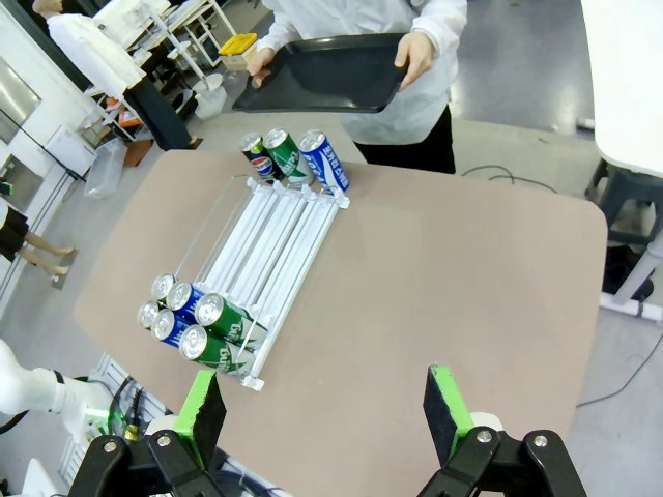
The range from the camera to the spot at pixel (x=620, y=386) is 105 centimeters.
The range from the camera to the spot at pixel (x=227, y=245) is 76 centimeters.
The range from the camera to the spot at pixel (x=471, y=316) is 52 centimeters.
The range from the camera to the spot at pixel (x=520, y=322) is 49 centimeters.
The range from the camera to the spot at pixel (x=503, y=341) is 49 centimeters.
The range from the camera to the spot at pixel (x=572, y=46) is 182 centimeters.
